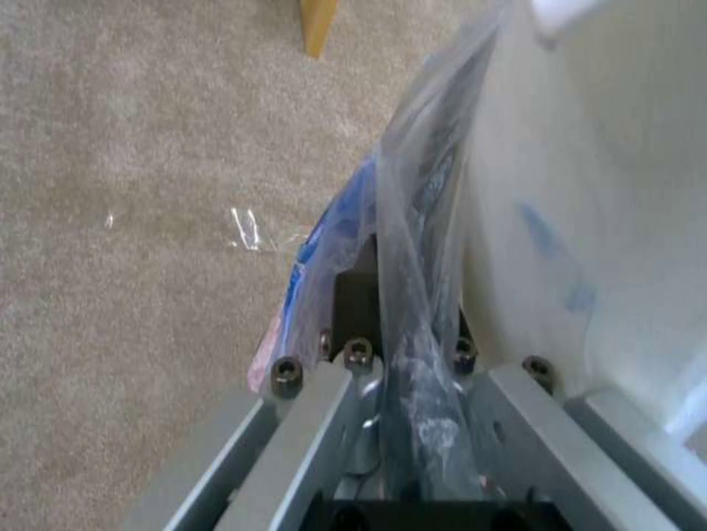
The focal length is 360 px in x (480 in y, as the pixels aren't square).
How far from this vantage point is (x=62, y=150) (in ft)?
1.451

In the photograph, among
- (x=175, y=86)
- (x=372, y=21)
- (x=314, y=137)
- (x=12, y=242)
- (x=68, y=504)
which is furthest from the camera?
(x=372, y=21)

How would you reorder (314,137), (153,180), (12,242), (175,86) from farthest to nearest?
(314,137) → (175,86) → (153,180) → (12,242)

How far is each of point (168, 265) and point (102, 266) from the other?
70 millimetres

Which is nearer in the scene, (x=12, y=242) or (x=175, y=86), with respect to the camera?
(x=12, y=242)

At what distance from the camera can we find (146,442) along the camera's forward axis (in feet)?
1.276

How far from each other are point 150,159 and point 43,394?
0.244 meters

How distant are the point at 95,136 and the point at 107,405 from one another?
262 mm

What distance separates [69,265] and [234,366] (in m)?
0.206

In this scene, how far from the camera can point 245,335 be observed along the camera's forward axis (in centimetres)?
46.7

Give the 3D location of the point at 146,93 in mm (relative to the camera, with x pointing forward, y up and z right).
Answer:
(514, 186, -298)

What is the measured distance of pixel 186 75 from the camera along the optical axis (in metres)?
0.551

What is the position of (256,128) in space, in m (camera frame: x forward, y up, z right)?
(0.574, 0.164, -0.155)

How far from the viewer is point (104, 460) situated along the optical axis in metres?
0.370

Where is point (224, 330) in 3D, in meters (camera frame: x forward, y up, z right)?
(0.459, -0.062, -0.164)

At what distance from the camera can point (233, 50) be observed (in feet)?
1.982

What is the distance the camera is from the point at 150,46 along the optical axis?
540 mm

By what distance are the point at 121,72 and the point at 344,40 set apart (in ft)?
1.331

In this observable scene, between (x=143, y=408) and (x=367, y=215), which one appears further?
(x=143, y=408)

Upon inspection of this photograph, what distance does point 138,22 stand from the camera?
0.543 meters

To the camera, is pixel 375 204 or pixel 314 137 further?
pixel 314 137

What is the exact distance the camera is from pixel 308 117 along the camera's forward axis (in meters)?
0.626

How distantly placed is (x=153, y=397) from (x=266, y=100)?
1.258ft
